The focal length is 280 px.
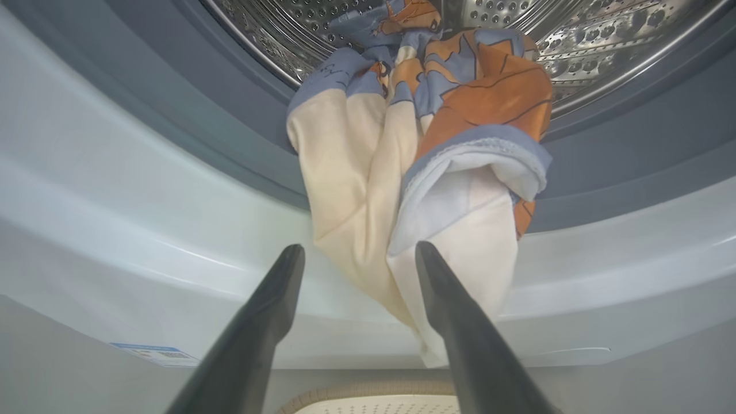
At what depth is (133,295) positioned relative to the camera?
0.16m

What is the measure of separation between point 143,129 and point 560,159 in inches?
7.34

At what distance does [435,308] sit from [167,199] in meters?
0.12

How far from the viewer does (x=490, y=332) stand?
6.3 centimetres

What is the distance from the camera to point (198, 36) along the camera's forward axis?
4.47 inches

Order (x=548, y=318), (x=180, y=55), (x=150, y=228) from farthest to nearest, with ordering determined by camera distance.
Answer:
(x=548, y=318)
(x=150, y=228)
(x=180, y=55)

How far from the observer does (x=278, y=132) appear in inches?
4.84

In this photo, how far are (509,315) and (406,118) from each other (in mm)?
149

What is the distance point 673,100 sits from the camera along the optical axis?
0.436ft

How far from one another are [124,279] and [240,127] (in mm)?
106

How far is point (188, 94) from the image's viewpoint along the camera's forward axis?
0.10 metres

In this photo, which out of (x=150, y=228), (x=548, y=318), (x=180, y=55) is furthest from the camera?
(x=548, y=318)

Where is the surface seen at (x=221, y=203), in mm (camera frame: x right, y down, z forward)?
(-63, 1, 122)

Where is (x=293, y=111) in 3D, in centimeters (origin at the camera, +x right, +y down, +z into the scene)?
(-3.2, -3.8, 12.1)

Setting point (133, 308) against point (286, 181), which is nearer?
point (286, 181)

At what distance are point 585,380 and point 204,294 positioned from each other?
467 millimetres

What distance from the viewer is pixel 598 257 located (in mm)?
156

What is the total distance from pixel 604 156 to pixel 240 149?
0.17m

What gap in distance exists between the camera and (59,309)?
0.589 ft

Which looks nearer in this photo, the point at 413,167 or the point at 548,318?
the point at 413,167

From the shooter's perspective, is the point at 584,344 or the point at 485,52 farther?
the point at 584,344

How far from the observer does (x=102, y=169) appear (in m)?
0.10

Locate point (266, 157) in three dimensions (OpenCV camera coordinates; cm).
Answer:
(-4.1, -1.7, 11.4)
